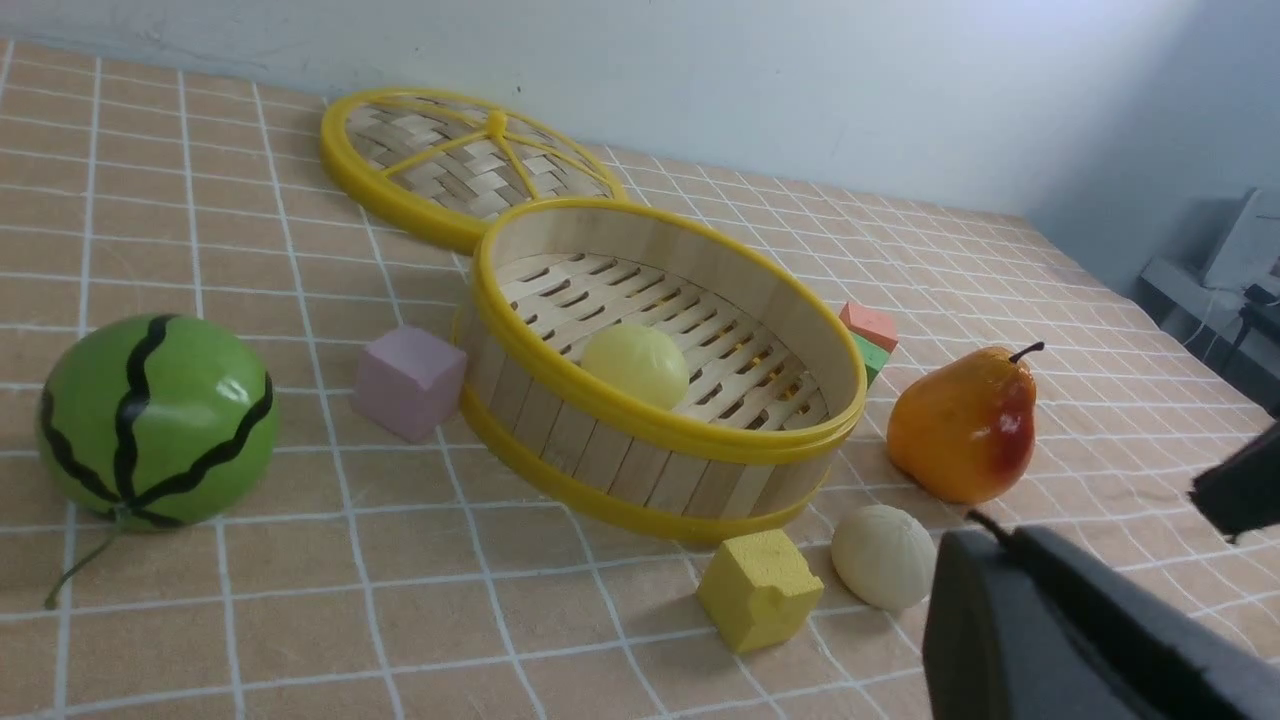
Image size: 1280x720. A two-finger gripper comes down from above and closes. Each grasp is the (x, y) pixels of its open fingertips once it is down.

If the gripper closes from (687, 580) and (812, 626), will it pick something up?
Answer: Yes

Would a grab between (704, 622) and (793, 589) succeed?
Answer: Yes

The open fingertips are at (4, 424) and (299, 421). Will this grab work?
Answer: Yes

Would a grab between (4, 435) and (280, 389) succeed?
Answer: Yes

